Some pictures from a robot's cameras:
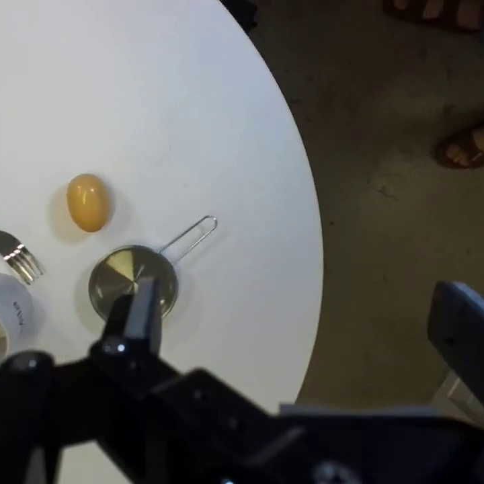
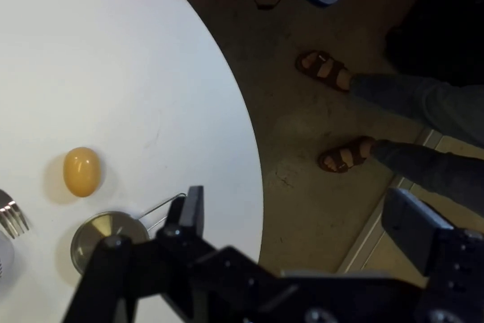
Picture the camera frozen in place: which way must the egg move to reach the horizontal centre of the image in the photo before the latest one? right
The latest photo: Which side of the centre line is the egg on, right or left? left
